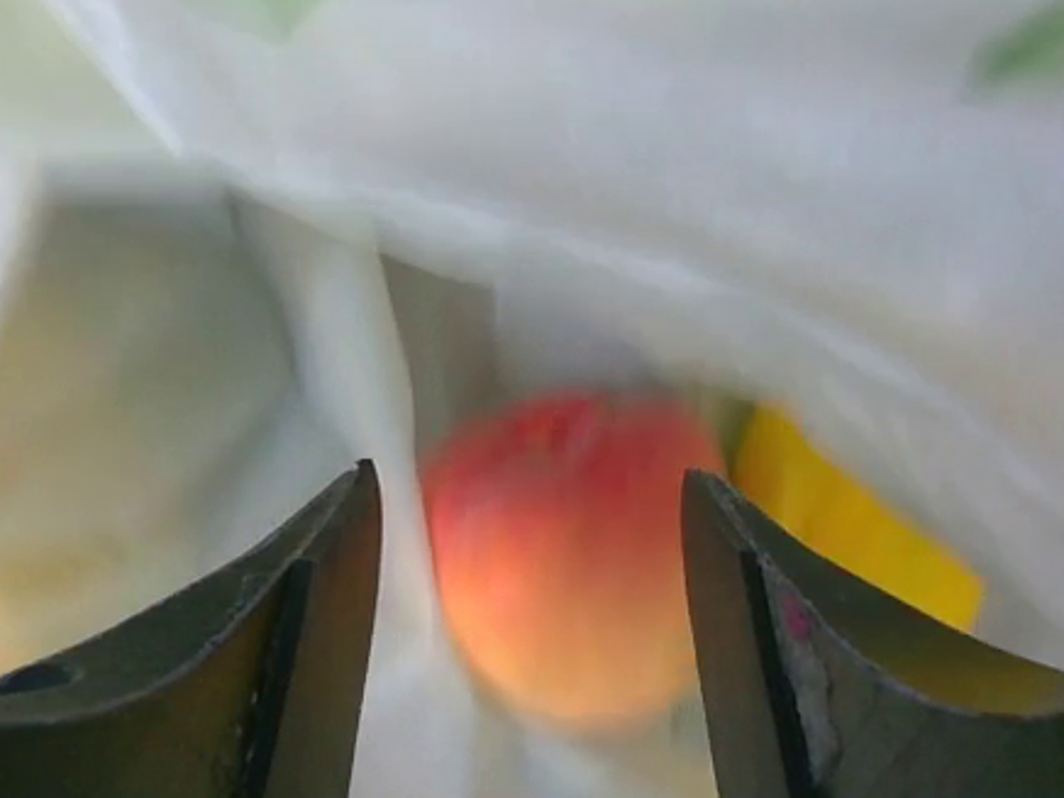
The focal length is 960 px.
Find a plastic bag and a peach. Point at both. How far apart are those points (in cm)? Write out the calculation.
Plastic bag: at (691, 98), depth ≈ 23.8 cm
Peach: at (552, 501), depth ≈ 20.0 cm
Gap across the image ≈ 10.1 cm
Depth gap = 23.8 − 20.0 = 3.8 cm
Total distance = √(gap across the image² + depth gap²) = √(10.1² + 3.8²) = 10.8 cm
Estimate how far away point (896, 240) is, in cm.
23.1
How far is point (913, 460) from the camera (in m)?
0.233
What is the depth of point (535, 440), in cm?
21.3
